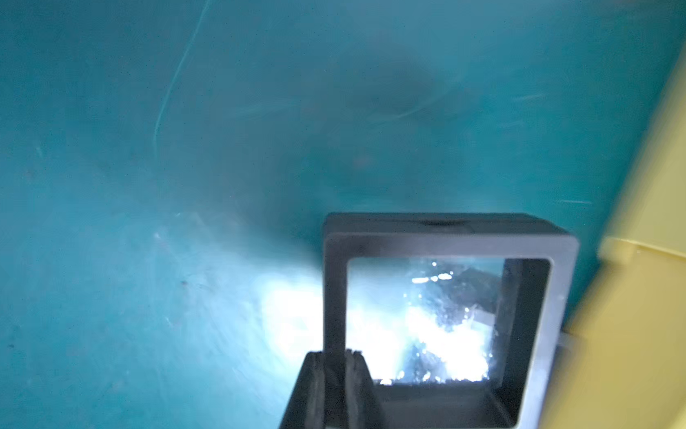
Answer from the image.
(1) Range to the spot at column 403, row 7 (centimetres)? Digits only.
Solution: 12.2
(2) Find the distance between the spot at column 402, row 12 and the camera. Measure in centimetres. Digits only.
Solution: 12.3
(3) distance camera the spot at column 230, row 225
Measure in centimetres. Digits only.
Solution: 13.0
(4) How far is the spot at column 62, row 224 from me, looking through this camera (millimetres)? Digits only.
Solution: 121
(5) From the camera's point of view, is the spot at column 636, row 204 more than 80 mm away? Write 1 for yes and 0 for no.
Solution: 1
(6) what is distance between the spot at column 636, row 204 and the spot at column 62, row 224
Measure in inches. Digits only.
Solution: 11.0
